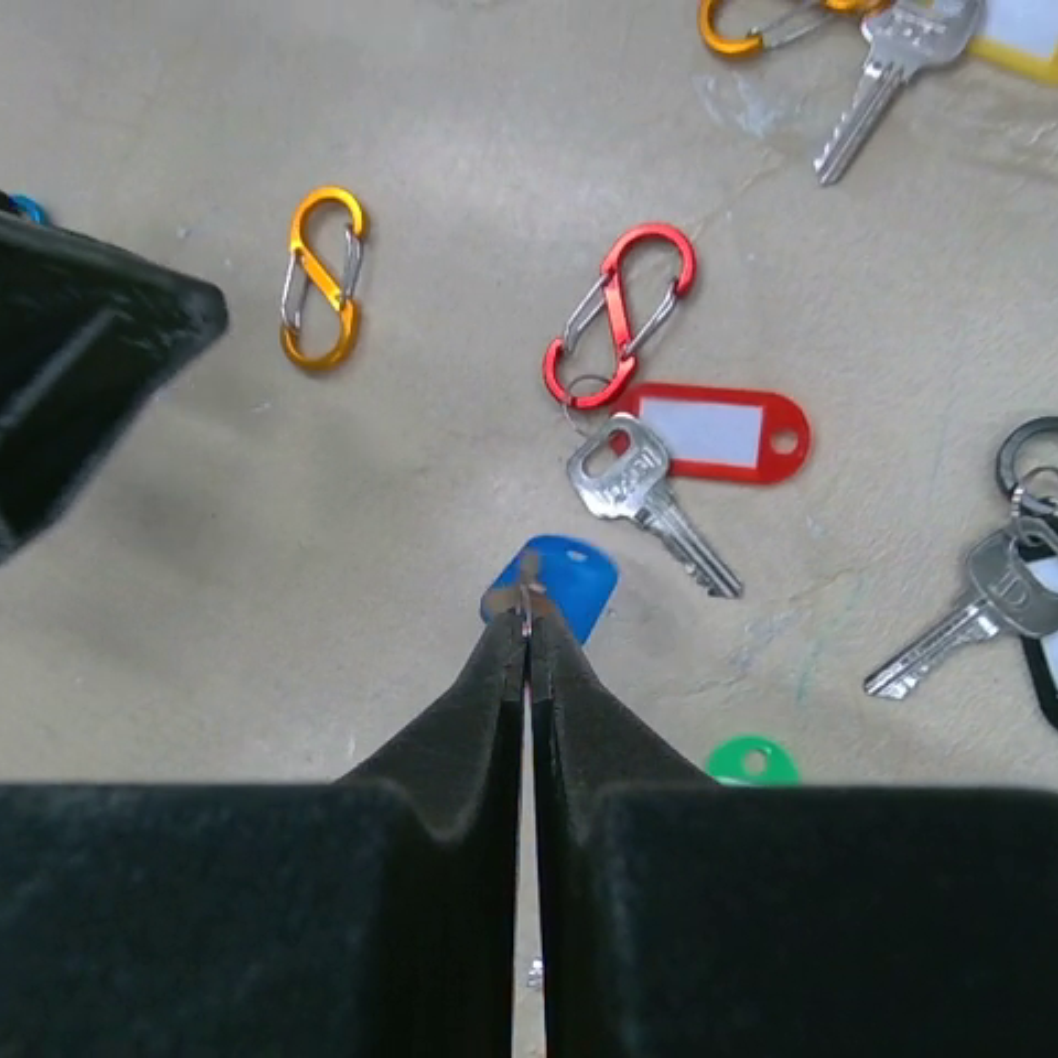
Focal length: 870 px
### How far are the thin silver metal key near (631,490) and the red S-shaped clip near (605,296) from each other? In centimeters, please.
Straight line: 5.1 cm.

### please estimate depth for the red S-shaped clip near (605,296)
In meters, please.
Looks like 0.221 m.

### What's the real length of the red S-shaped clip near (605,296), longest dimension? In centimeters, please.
Roughly 5.1 cm at its longest.

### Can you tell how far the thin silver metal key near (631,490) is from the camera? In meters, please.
Somewhere near 0.215 m.

